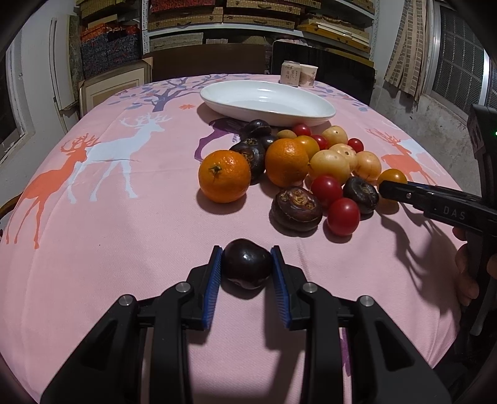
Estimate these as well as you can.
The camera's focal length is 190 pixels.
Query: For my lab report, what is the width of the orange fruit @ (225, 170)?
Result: 4.3 centimeters.
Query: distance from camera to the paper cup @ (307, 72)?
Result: 50.8 centimeters.
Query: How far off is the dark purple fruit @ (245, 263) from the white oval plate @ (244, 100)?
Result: 36.2 centimeters.
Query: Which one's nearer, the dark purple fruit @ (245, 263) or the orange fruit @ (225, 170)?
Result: The dark purple fruit.
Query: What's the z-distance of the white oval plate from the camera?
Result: 36.0 centimeters.
